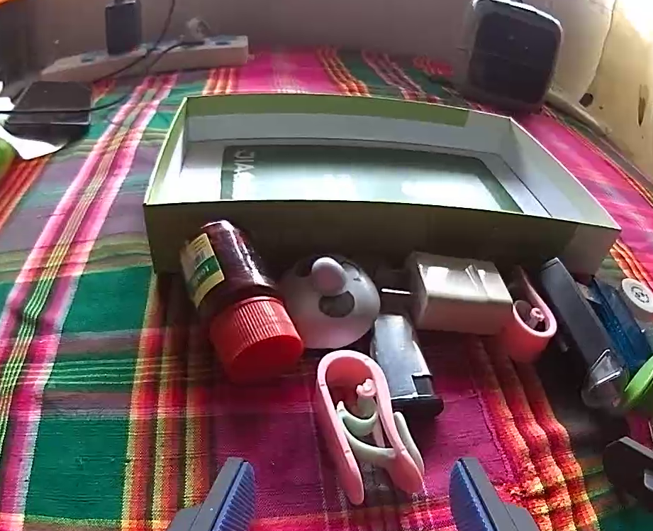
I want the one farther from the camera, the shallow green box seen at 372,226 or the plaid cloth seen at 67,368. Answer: The shallow green box.
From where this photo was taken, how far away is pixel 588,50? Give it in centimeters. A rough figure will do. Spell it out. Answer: Fifty-seven centimetres.
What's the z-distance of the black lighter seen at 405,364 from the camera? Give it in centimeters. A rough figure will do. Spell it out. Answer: Fifteen centimetres.
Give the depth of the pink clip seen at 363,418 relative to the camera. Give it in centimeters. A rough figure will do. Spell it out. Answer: Thirteen centimetres.
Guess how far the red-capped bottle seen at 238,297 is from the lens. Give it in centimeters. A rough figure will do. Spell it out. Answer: Fourteen centimetres.
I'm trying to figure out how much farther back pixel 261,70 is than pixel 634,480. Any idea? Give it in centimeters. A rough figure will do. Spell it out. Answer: Thirty-five centimetres.
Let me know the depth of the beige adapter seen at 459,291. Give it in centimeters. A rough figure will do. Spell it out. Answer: Seventeen centimetres.
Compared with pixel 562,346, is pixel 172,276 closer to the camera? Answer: Nope.
